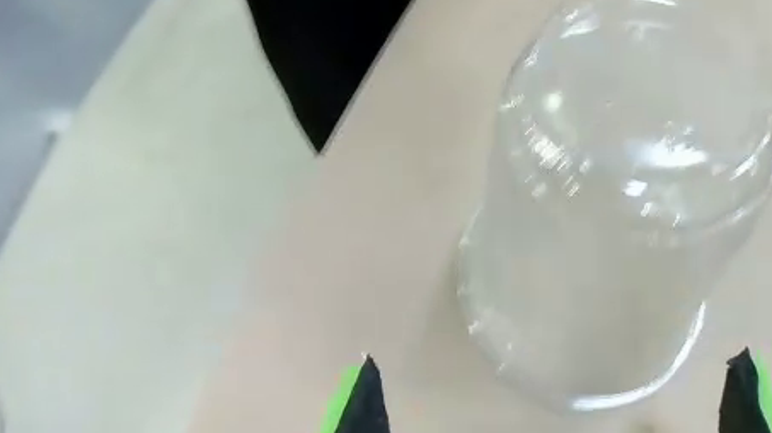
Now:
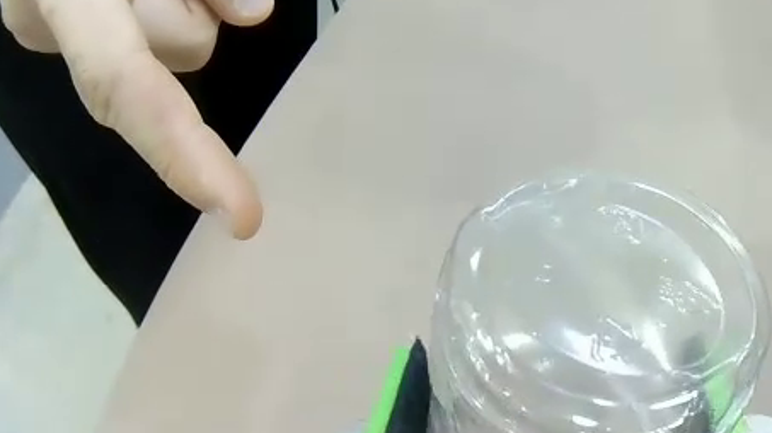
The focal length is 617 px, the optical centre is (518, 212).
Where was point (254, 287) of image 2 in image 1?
[486, 17]
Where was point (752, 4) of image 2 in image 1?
out of view
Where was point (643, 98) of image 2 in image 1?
out of view
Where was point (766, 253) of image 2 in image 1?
out of view
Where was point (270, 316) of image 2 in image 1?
[501, 39]
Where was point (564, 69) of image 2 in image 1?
out of view
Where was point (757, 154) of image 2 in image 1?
out of view
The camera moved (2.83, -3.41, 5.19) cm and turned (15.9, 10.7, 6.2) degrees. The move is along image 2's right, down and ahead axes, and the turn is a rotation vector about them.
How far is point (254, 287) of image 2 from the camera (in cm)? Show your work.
Match in image 1: (486, 17)
Lens distortion: too large to triangulate
Depth by eye ≈ 20.8 cm
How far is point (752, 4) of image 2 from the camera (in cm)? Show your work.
Match in image 1: out of view, so can't triangulate
Depth by eye ≈ 40.2 cm
